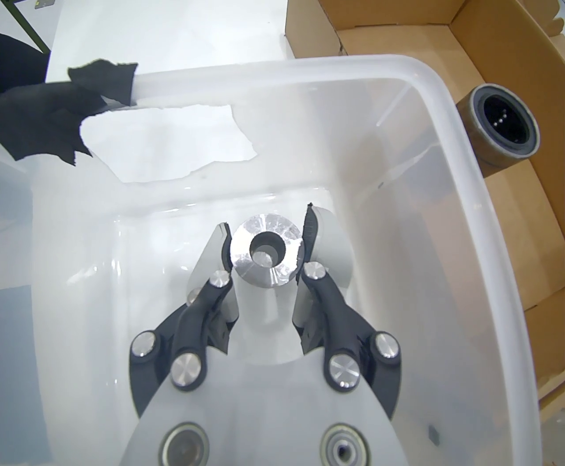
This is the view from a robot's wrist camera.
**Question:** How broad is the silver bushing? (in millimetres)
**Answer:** 34

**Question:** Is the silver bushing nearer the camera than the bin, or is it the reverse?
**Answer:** bin

